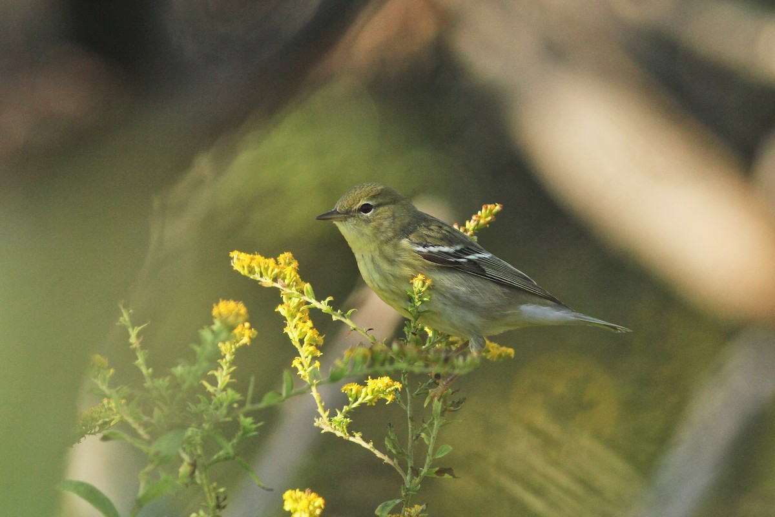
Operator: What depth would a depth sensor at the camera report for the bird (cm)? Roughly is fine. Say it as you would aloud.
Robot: Thirty-three centimetres
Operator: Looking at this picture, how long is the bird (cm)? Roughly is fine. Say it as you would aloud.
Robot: Thirteen centimetres
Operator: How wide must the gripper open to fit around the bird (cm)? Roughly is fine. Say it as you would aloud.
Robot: Four centimetres
